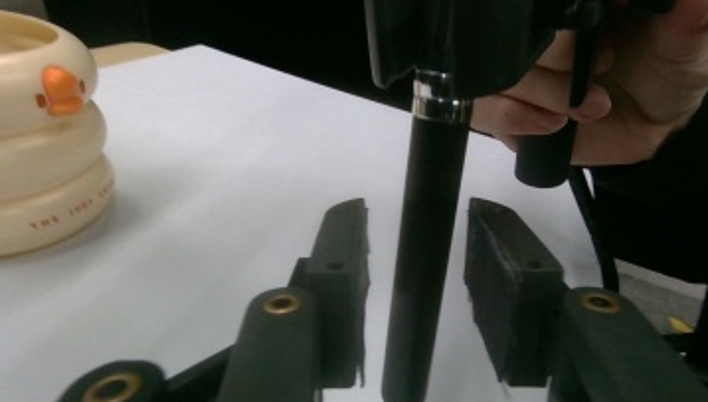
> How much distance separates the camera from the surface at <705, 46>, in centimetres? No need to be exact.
15 cm
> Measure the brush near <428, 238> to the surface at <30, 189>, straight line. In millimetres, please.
204 mm
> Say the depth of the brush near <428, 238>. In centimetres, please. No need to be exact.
10 cm
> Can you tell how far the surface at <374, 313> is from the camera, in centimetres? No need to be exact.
23 cm
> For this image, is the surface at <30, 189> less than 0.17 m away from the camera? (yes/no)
No
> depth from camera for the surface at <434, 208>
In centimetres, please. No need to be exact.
10 cm
